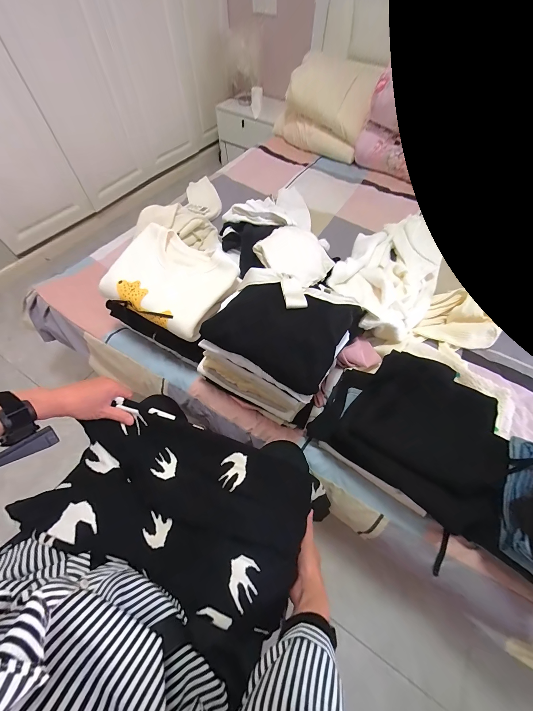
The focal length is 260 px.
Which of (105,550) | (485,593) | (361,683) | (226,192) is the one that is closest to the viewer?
(105,550)

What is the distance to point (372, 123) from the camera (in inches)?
48.22

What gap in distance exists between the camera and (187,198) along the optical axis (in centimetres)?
114.2

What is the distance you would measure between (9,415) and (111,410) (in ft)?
0.43

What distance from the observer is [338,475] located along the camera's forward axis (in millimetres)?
583

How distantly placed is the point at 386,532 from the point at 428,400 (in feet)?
1.02

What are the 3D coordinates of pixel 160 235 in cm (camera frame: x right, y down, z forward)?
(-26.6, -30.2, 64.4)

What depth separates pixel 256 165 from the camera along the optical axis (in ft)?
4.53

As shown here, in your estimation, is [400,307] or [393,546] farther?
[400,307]

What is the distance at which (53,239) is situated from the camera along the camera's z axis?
4.664 ft

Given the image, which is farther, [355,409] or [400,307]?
[400,307]

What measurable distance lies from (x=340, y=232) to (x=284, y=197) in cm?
32.3

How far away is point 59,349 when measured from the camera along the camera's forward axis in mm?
1308

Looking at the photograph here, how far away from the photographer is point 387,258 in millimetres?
930

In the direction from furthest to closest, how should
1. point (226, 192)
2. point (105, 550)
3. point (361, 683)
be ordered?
1. point (226, 192)
2. point (361, 683)
3. point (105, 550)

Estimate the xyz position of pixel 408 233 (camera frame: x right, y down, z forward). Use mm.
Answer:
(521, -448, 940)

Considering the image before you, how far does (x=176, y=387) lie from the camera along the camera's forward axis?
68.1cm

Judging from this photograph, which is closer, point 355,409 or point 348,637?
point 355,409

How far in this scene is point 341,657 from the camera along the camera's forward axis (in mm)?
720

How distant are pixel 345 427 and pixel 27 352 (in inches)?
60.99

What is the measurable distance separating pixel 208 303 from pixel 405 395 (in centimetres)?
45.2

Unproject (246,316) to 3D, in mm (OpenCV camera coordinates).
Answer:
(-39, -77, 512)

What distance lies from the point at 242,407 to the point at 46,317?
2.243 ft
